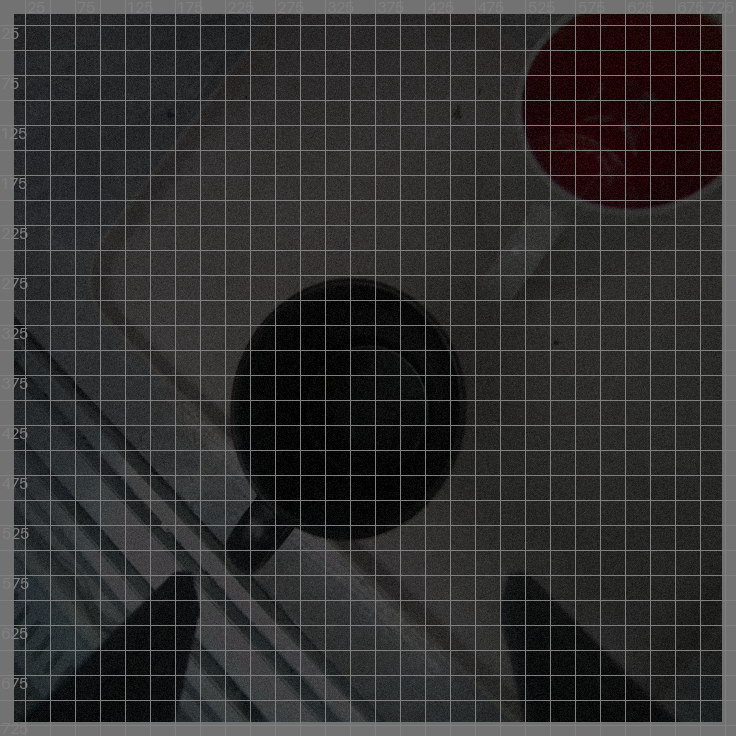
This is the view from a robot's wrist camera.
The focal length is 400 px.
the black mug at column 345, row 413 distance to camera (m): 0.226
